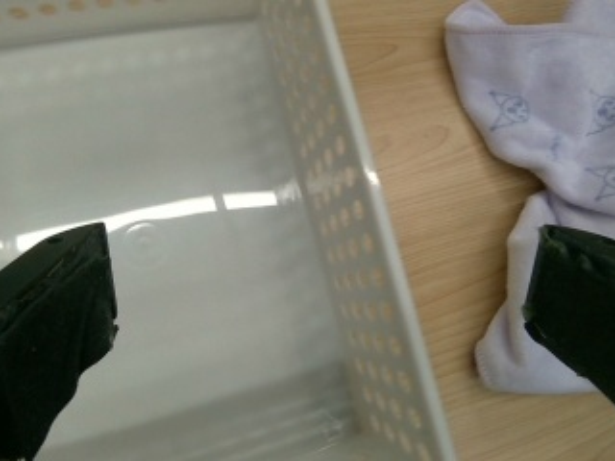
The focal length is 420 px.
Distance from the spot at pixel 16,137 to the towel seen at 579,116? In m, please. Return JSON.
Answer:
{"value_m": 0.335}
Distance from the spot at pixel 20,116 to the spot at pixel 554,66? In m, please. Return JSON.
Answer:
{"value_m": 0.320}
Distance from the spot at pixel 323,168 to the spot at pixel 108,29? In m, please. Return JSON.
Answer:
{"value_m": 0.153}
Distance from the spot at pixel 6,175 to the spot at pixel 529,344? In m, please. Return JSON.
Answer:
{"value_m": 0.299}
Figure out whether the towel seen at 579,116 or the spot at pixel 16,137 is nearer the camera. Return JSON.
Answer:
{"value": "spot at pixel 16,137"}
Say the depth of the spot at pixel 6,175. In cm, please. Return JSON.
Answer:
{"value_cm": 21.5}
